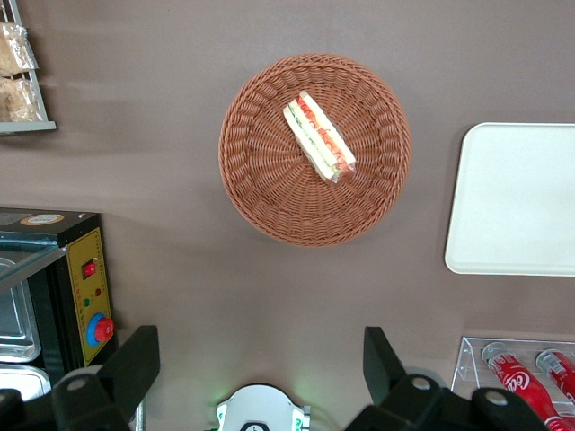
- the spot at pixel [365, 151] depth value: 56.9 cm.
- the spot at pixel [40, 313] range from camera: 54.5 cm.
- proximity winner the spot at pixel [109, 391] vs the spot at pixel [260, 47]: The spot at pixel [109, 391].
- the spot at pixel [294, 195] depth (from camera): 59.5 cm.
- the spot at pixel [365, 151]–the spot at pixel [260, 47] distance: 23.2 cm.
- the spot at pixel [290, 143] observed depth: 56.0 cm.
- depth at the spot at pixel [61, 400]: 9.7 cm.
